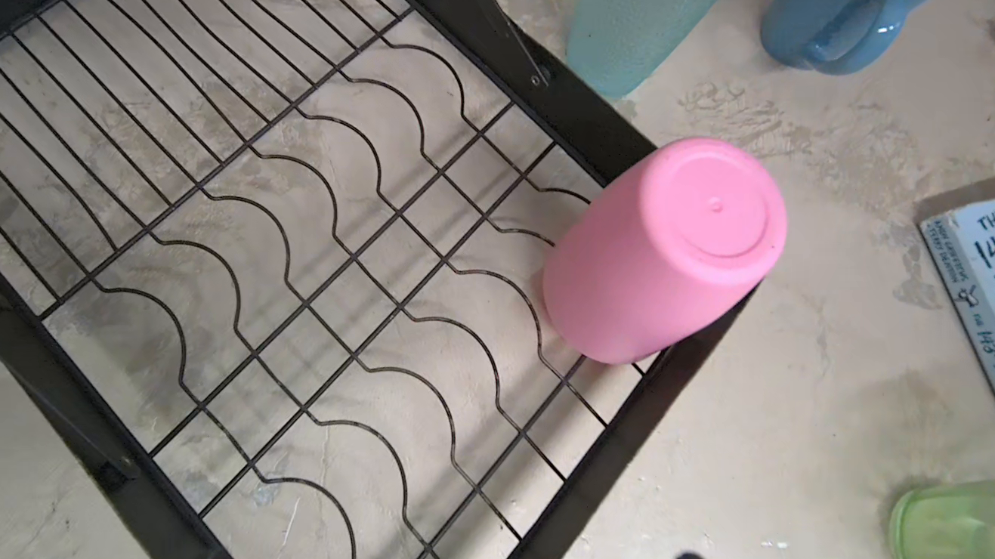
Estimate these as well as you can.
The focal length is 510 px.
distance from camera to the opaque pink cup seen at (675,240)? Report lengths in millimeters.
189 millimeters

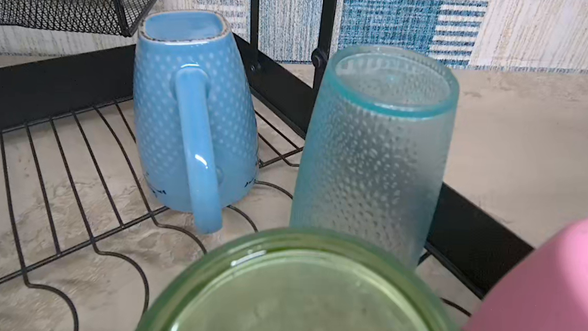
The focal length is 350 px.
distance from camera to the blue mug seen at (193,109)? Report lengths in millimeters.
182 millimeters

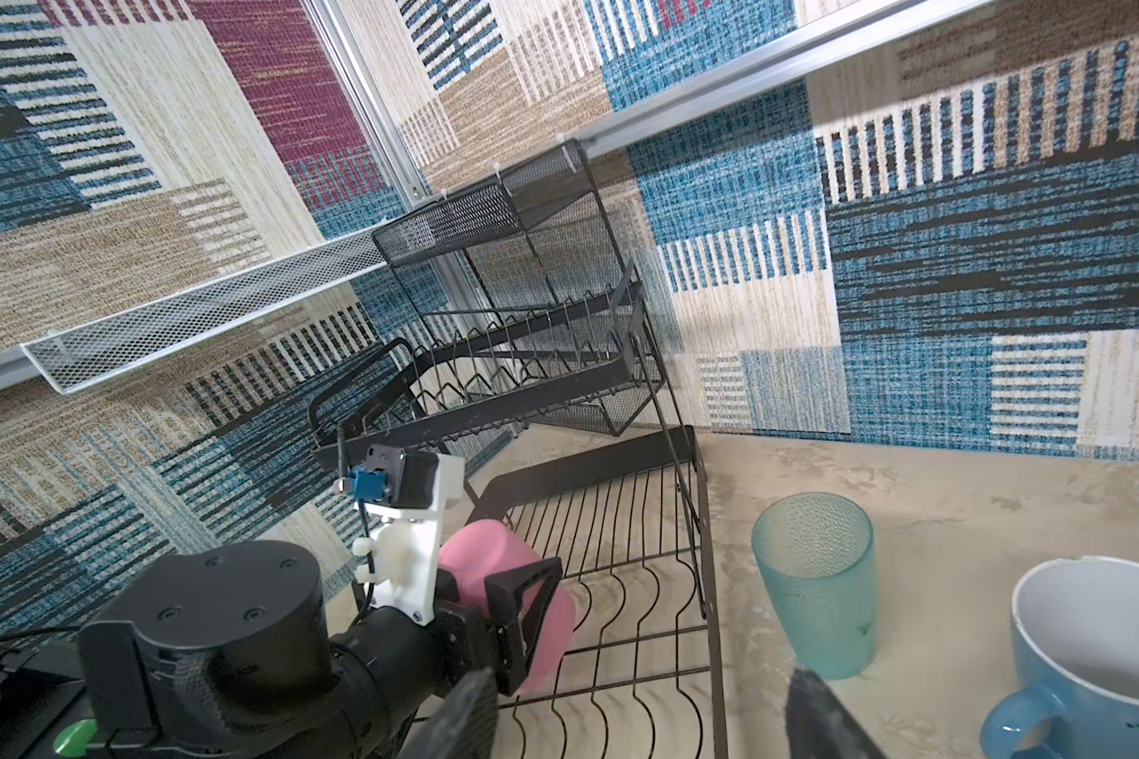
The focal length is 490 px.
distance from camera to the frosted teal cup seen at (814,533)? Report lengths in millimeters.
370 millimeters

